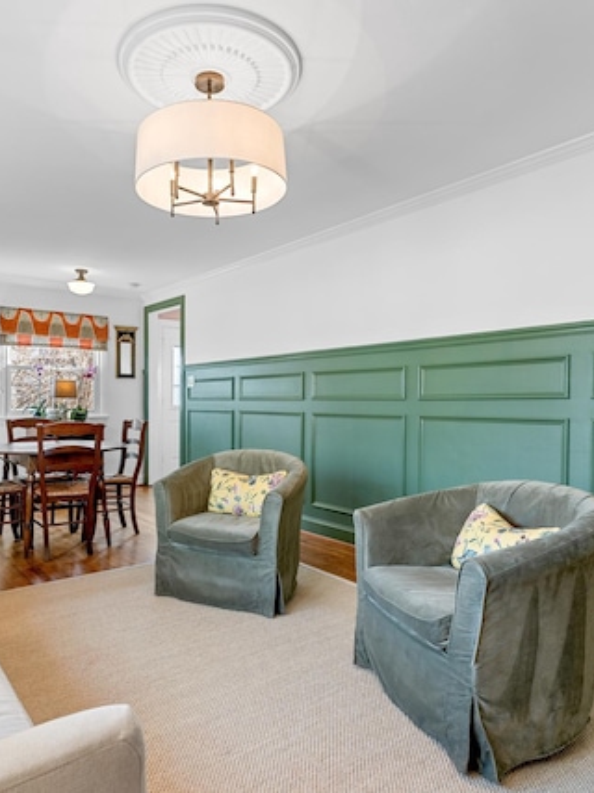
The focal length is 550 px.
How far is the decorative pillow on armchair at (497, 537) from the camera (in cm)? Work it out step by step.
Opposite edges: (453, 567), (557, 527)
Actual size ≈ 42.3 cm
Apparent size = √((557 − 453)² + (567 − 527)²) = 111 px
Distance = focal length × actual size ÷ apparent size = 550 × 42.3 ÷ 111 = 209.6 cm
